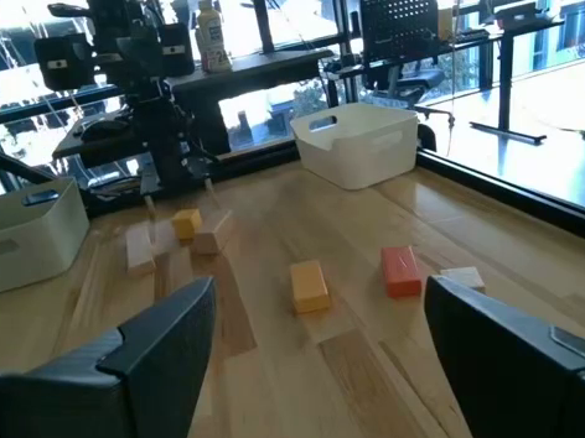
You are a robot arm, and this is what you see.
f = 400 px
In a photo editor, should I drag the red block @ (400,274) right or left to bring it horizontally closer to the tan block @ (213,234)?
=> left
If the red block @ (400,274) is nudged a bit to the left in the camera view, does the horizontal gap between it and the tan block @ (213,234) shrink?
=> yes
